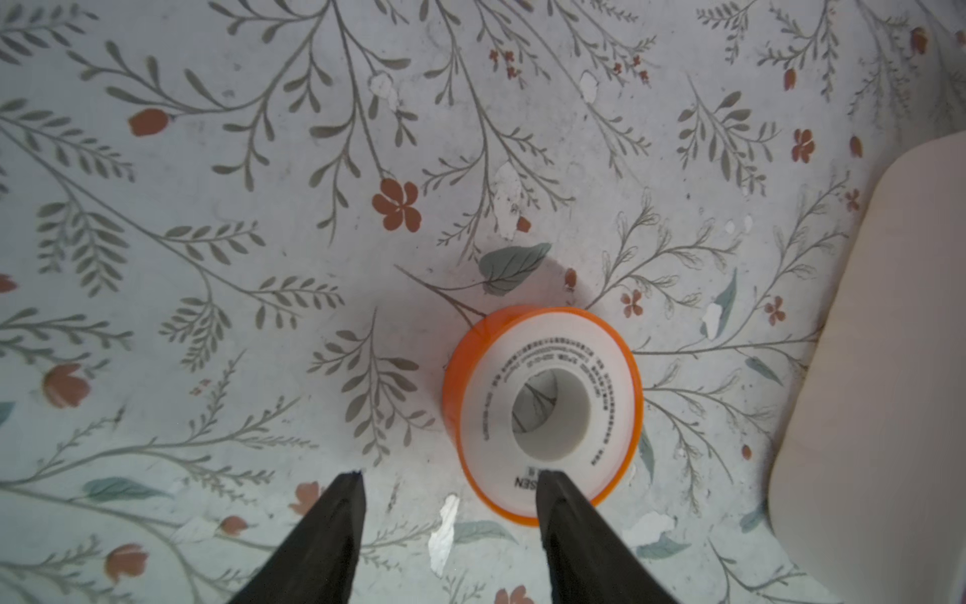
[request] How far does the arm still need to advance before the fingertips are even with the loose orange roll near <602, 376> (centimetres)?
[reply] The loose orange roll near <602, 376> is 3.3 centimetres ahead.
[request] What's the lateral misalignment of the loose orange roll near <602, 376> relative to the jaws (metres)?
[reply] 0.050 metres to the right, approximately.
